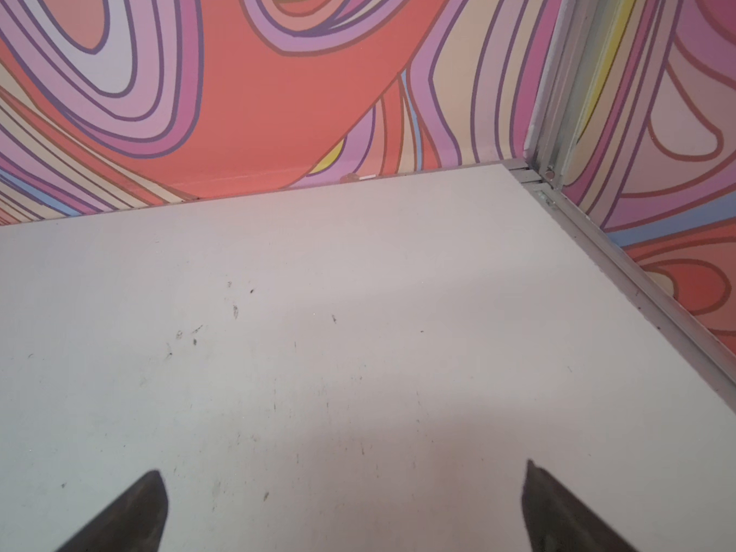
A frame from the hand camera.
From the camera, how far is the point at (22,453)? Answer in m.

Roughly 0.196 m from the viewpoint.

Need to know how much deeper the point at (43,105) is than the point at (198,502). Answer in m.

Close to 0.171 m.

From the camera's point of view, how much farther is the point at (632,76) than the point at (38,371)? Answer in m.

Around 0.093 m deeper.

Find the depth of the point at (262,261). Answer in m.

Estimated at 0.317 m.

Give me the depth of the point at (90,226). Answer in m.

Around 0.359 m.

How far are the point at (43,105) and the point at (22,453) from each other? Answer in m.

Roughly 0.323 m.

